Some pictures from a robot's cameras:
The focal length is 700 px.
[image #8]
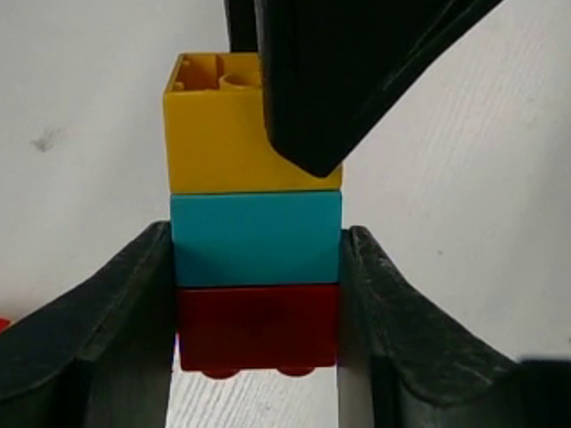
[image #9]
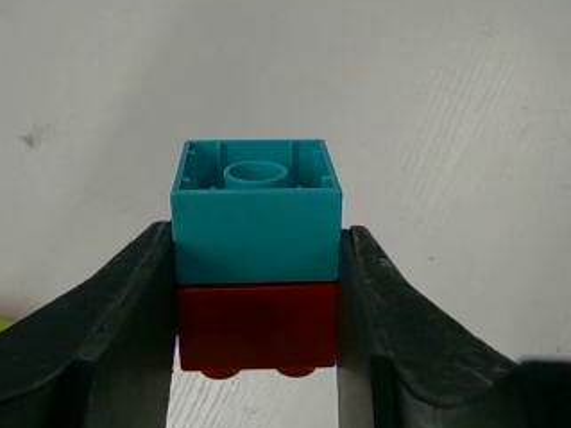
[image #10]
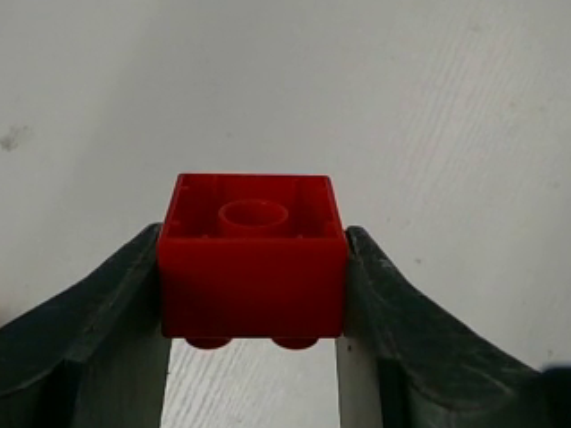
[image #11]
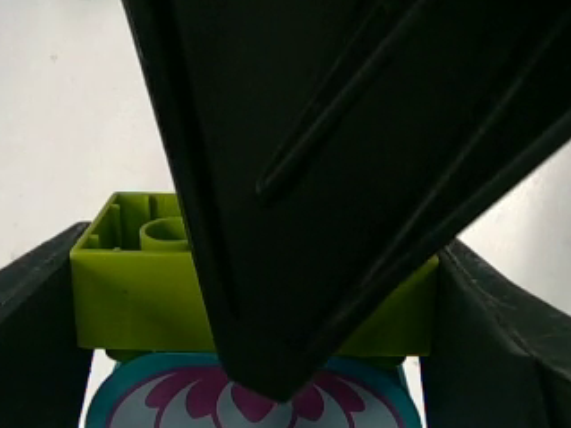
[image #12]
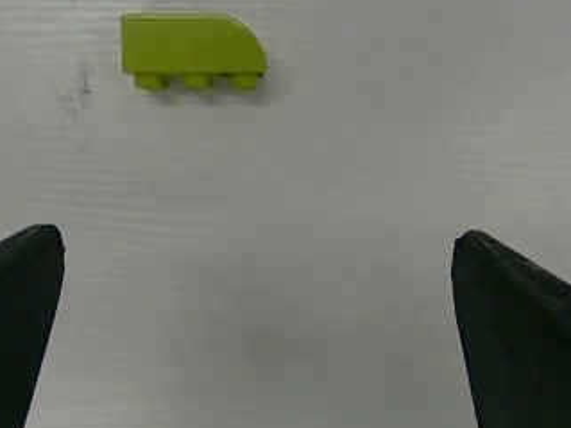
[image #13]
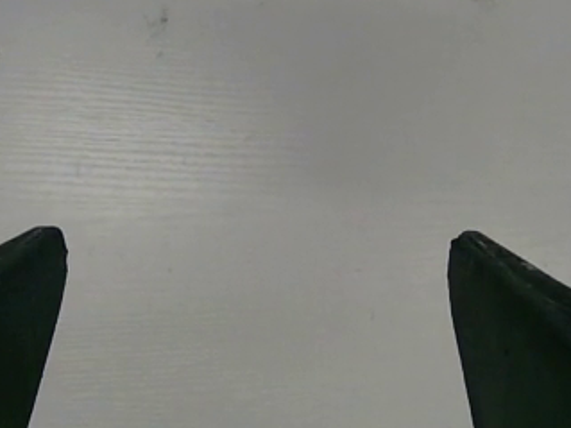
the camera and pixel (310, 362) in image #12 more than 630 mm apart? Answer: no
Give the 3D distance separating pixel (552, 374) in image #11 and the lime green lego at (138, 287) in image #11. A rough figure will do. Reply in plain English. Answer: The direct distance between pixel (552, 374) in image #11 and the lime green lego at (138, 287) in image #11 works out to 70 mm.
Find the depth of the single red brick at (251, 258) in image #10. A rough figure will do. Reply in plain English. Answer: From where the picture was taken, the single red brick at (251, 258) in image #10 is about 117 mm away.
